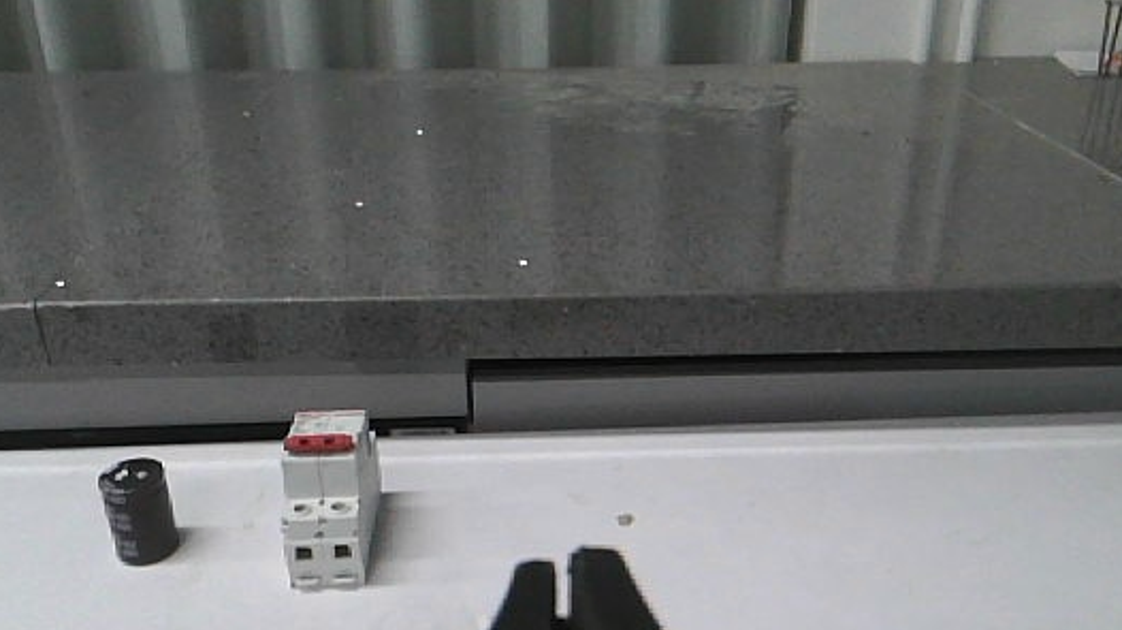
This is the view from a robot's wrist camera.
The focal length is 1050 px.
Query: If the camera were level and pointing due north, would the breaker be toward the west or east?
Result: west
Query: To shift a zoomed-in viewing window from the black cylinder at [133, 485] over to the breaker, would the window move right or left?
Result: right
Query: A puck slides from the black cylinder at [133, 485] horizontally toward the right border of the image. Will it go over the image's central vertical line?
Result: yes
